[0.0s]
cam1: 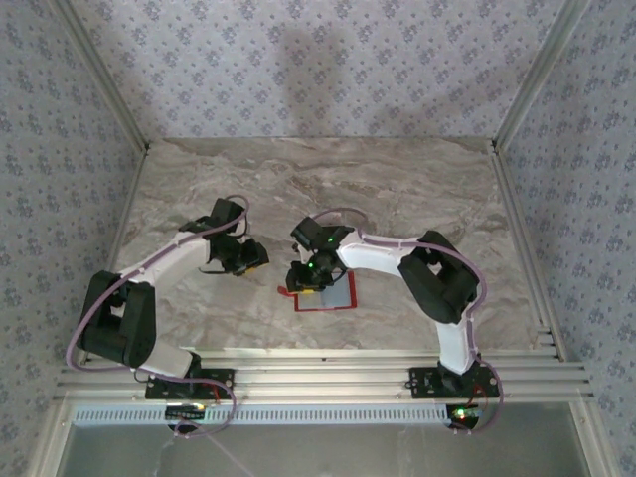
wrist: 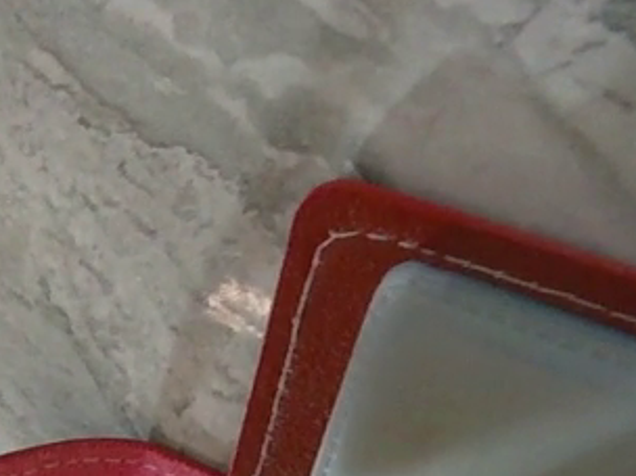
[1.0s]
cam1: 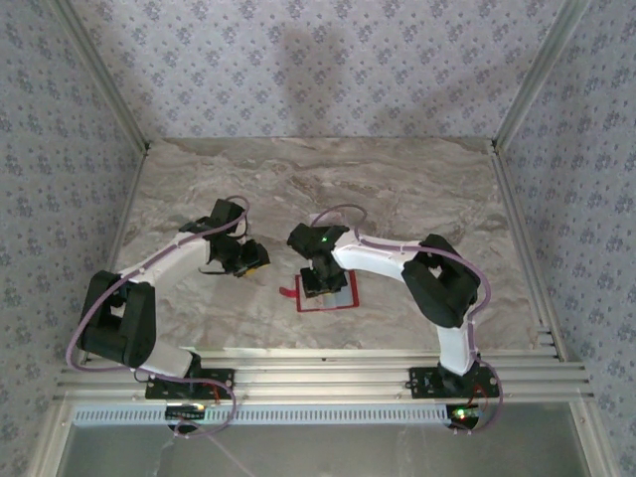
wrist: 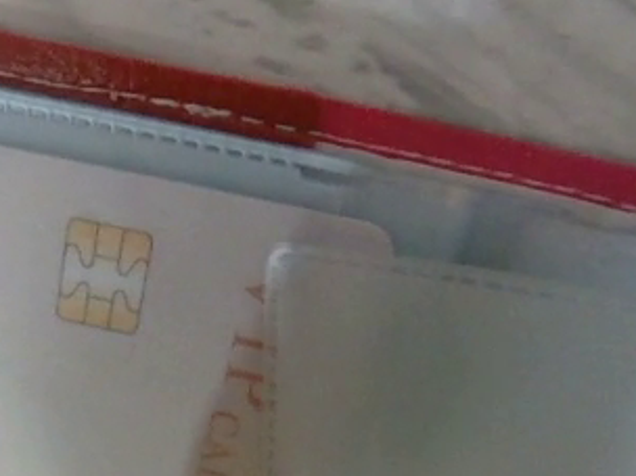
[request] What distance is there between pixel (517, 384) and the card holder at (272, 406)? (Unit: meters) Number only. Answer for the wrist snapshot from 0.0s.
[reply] 0.026
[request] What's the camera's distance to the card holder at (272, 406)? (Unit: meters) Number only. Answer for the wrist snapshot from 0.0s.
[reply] 0.088
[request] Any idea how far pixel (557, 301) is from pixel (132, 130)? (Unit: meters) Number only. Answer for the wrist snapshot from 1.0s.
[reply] 0.044
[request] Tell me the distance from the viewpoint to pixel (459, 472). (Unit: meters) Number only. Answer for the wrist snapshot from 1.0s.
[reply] 0.086
